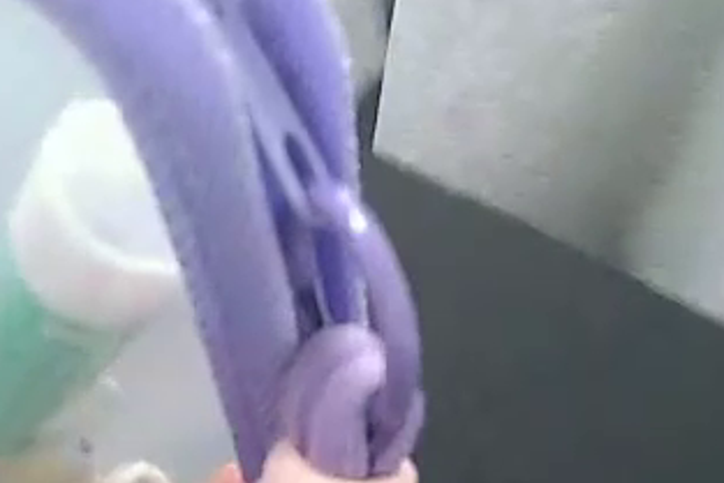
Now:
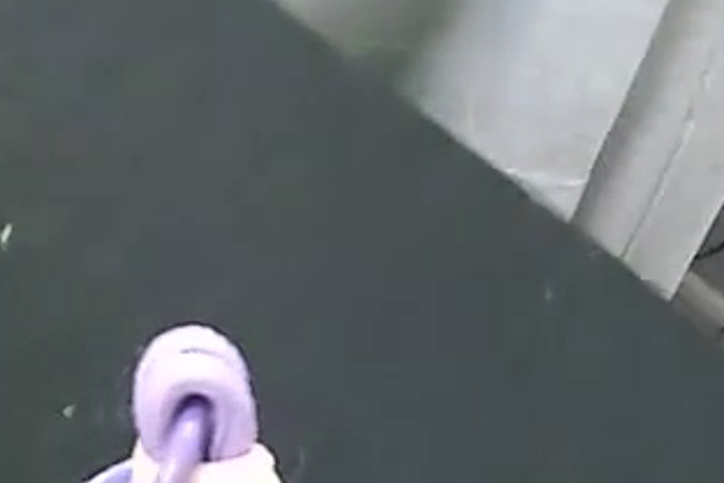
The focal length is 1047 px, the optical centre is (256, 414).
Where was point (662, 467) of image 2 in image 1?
out of view
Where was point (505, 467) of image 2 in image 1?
out of view
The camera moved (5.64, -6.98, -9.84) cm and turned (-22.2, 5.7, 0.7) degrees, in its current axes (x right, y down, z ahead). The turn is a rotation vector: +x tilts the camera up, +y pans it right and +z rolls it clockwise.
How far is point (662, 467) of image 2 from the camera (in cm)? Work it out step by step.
Same point in image 1: out of view, so can't triangulate
Depth by eye ~ 41.9 cm
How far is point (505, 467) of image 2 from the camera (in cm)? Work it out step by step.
Same point in image 1: out of view, so can't triangulate
Depth by eye ~ 40.7 cm
